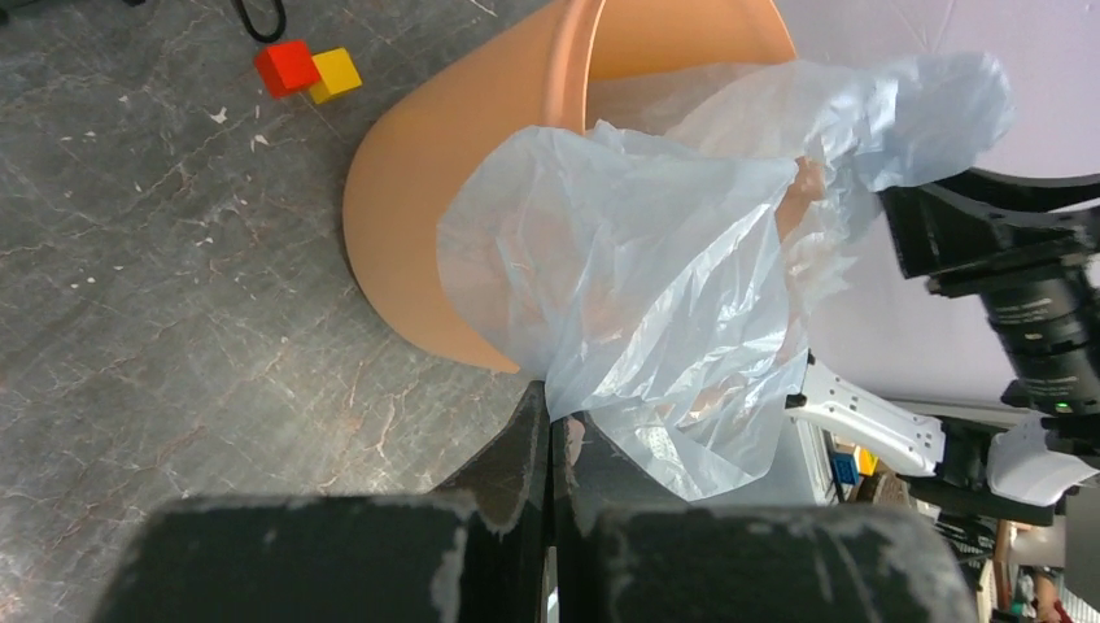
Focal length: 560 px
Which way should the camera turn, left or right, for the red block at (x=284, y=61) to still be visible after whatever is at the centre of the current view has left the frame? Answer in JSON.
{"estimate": "left"}
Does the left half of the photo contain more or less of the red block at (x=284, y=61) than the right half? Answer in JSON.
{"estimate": "more"}
